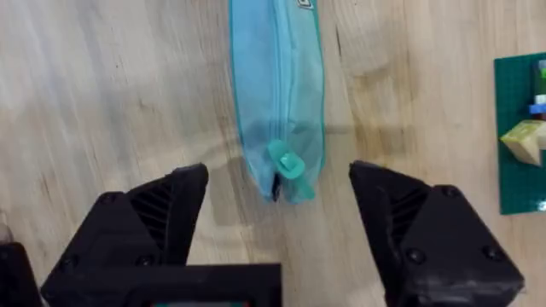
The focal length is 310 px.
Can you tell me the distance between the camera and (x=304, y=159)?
0.828 feet

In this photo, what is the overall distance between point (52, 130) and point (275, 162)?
0.857 ft

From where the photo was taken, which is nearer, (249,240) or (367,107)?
(367,107)

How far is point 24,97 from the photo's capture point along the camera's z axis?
1.066ft

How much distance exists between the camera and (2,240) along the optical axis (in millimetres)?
347

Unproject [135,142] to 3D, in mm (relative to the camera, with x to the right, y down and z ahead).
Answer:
(-149, -6, 328)

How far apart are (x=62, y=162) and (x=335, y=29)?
1.041ft

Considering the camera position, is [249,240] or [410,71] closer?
[410,71]

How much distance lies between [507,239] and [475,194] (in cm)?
6.1

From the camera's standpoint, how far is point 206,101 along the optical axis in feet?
1.052

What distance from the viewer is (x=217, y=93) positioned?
319 millimetres

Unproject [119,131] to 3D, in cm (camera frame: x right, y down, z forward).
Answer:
(-16.5, -1.8, 32.7)

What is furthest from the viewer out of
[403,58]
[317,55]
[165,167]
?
[165,167]

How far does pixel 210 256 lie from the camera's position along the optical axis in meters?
0.342

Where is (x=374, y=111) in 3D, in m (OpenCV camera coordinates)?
(0.099, -0.038, 0.317)

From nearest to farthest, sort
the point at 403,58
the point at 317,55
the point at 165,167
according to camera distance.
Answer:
the point at 317,55 → the point at 403,58 → the point at 165,167

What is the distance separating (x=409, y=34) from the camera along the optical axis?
30.7 centimetres

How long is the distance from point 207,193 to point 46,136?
0.181m

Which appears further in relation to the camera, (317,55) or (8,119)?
(8,119)

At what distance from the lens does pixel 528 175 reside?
12.52 inches

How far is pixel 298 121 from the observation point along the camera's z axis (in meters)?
0.232

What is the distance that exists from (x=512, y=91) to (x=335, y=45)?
18.1 centimetres

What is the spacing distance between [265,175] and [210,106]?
0.121 meters
